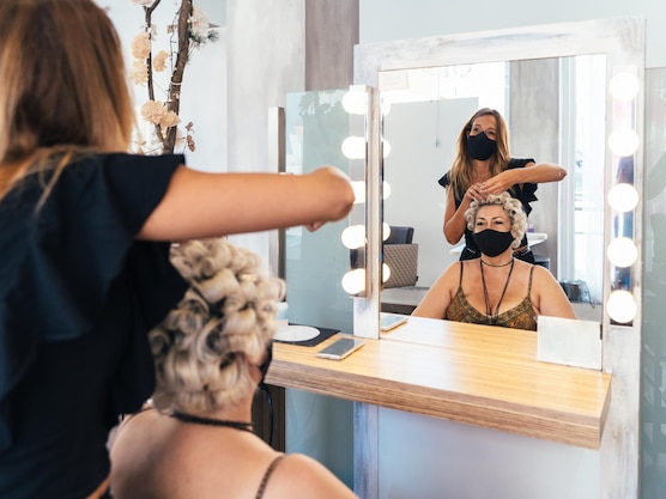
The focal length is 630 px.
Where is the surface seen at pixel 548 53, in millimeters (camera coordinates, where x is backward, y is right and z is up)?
(-1420, 483, 442)

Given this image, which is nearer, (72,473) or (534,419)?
(72,473)

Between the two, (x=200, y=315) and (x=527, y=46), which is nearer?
(x=200, y=315)

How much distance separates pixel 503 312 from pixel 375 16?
96cm

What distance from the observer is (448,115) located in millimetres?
1565

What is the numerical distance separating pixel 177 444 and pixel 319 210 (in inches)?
12.7

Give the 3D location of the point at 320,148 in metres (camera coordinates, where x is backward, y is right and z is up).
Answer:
(-1.75, -0.04, 0.28)

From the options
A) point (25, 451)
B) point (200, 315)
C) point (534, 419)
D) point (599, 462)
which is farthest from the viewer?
point (599, 462)

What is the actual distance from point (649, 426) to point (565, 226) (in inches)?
20.8

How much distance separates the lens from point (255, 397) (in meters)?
1.82

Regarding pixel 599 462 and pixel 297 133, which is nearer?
pixel 599 462

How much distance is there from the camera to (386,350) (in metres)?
1.61

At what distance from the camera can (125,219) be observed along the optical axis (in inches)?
21.7

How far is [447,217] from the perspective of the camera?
159cm

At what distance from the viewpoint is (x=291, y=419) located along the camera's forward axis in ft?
6.56

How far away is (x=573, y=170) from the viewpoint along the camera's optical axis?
143 centimetres

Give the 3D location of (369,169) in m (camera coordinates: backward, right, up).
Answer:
(-1.65, 0.10, 0.21)

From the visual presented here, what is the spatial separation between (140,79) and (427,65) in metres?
0.74

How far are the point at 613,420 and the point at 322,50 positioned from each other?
1283 millimetres

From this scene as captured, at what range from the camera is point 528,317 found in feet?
5.07

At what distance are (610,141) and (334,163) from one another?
0.70 meters

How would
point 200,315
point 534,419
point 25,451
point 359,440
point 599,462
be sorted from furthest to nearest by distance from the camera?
1. point 359,440
2. point 599,462
3. point 534,419
4. point 200,315
5. point 25,451

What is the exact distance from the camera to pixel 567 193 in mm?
1441
